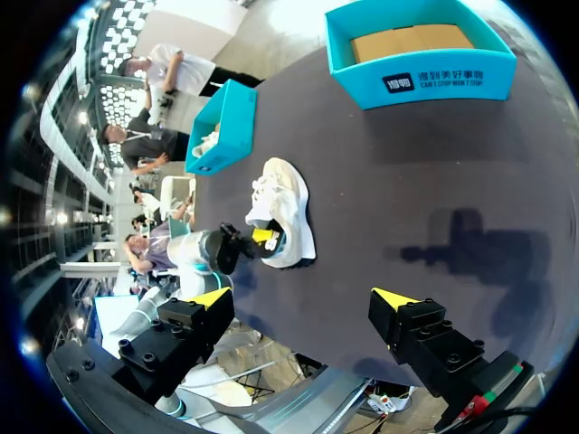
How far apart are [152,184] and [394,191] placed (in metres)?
9.733

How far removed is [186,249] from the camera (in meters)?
0.465

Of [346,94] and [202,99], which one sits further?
[202,99]

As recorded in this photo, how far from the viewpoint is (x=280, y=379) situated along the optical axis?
1672mm

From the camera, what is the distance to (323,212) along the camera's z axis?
441 millimetres

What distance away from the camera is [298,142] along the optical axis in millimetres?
494

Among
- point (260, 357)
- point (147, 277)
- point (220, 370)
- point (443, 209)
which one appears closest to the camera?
point (443, 209)

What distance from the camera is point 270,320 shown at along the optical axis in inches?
21.88

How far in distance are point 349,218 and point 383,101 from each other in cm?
27.2

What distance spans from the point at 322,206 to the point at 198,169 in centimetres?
61.3

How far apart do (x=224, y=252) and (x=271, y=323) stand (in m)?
0.305

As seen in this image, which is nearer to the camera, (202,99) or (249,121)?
(249,121)

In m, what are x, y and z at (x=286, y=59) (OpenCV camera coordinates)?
(-0.192, -1.971, 1.667)

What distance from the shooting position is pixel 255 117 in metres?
0.630

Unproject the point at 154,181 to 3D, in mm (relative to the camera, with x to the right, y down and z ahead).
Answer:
(-6908, -1915, 6770)

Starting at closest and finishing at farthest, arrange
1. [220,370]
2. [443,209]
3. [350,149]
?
[443,209] < [350,149] < [220,370]

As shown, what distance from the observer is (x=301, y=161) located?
1.588 ft

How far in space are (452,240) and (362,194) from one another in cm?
20.7

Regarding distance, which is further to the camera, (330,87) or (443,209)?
(330,87)

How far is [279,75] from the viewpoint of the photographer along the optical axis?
1.839 feet

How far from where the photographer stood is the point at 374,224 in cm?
36.4

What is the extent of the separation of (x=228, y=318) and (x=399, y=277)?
0.330m

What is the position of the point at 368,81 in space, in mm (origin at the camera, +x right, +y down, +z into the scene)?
(123, -261, 267)
